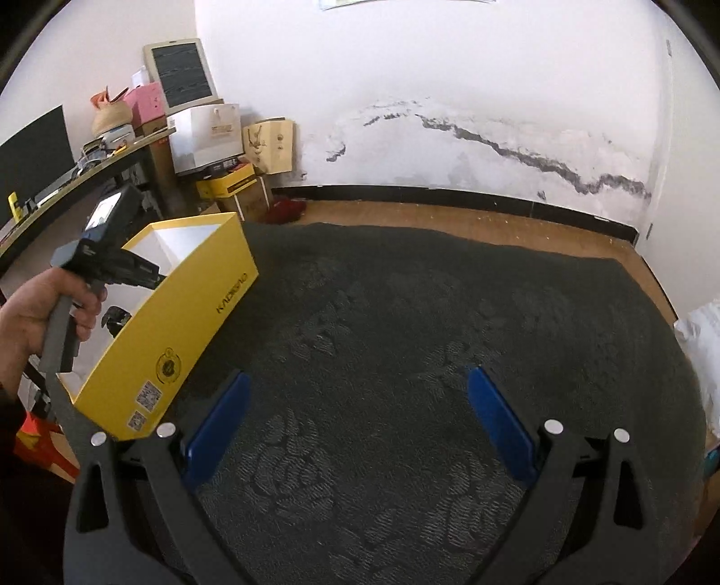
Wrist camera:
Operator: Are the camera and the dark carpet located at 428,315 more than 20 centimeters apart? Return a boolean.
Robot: True
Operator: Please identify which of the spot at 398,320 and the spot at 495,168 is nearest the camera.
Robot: spot at 398,320
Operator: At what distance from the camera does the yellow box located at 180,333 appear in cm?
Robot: 25.9
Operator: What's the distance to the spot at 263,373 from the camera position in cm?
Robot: 27.3
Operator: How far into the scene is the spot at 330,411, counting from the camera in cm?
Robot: 23.6
